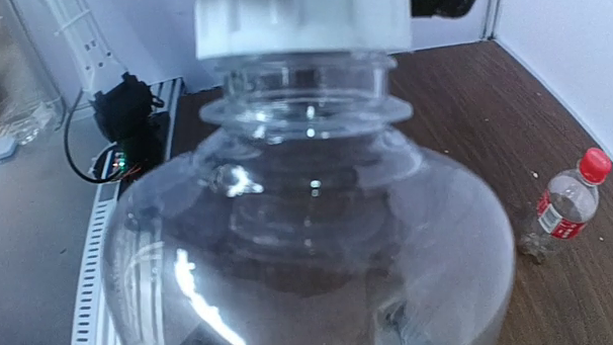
In a sideways sweep starting at the far right edge of the camera view, does the gripper line up with the small bottle seen at (x=567, y=205) after or before its current spot? Format: JSON -> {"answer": "before"}
If the robot turns its camera a little to the left, does the red cap seen at (x=594, y=164) move toward the middle of the view? Format: JSON -> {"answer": "no"}
